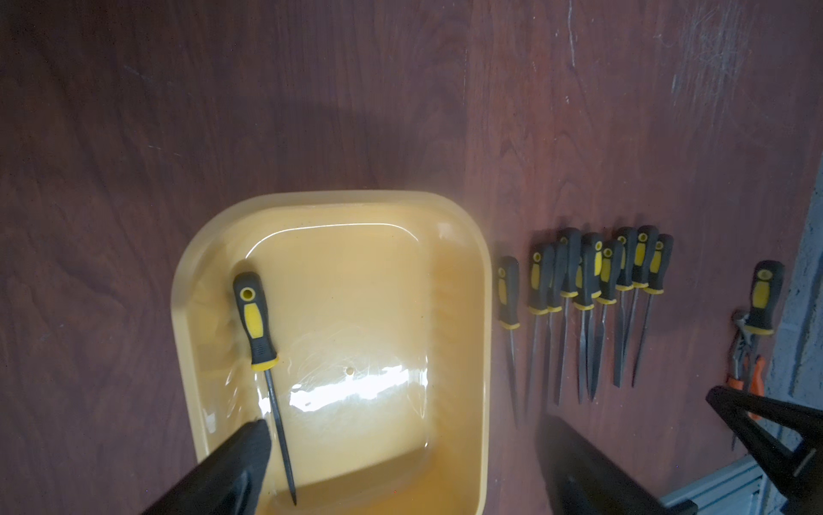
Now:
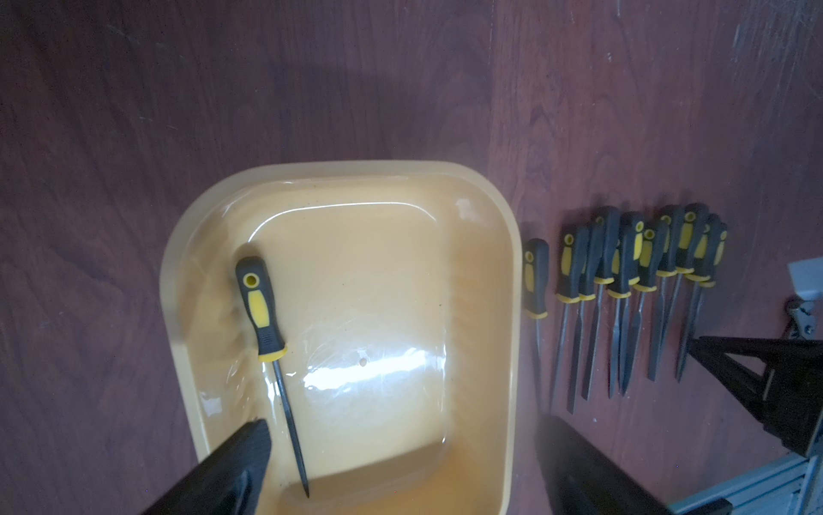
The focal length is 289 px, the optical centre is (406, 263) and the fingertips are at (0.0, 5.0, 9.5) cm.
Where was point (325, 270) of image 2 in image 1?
[316, 285]
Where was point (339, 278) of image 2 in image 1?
[329, 292]
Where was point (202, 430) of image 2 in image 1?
[202, 433]
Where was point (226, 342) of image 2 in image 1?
[222, 352]
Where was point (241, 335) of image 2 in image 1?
[236, 346]
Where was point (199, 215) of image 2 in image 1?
[205, 238]
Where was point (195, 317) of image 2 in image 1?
[198, 328]
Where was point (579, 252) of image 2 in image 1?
[546, 268]
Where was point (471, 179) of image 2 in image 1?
[447, 207]
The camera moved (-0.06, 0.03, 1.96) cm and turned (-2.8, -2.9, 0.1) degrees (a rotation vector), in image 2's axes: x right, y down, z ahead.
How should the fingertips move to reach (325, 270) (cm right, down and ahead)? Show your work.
Same point in image 1: (316, 285)
Lens distortion: small
Corrected for the turn = (316, 285) rotated by (2.8, 2.9, -0.1) degrees = (332, 271)
Shift in x = 332 − 325 = 7 px, too small to triangulate
Depth by eye ≈ 18.9 cm
Right of the camera = (x − centre x) × depth ÷ focal length = (325 − 406) × 18.9 ÷ 289 = -5.3 cm
Down from the camera = (y − centre y) × depth ÷ focal length = (270 − 263) × 18.9 ÷ 289 = 0.5 cm
Offset = (right, down, depth) − fingertips = (-5.3, 0.5, 18.9) − (0.0, 5.0, 9.5) = (-5.3, -4.5, 9.4) cm
Between the fingers? no
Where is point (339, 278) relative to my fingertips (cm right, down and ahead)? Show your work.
Same point in image 1: (329, 292)
Lens distortion: small
Corrected for the turn = (329, 292) rotated by (2.8, 2.9, -0.1) degrees = (345, 278)
Shift in x = 345 − 339 = 6 px, too small to triangulate
Depth by eye ≈ 19.3 cm
Right of the camera = (x − centre x) × depth ÷ focal length = (339 − 406) × 19.3 ÷ 289 = -4.5 cm
Down from the camera = (y − centre y) × depth ÷ focal length = (278 − 263) × 19.3 ÷ 289 = 1.0 cm
Offset = (right, down, depth) − fingertips = (-4.5, 1.0, 19.3) − (0.0, 5.0, 9.5) = (-4.5, -4.0, 9.8) cm
Between the fingers? no
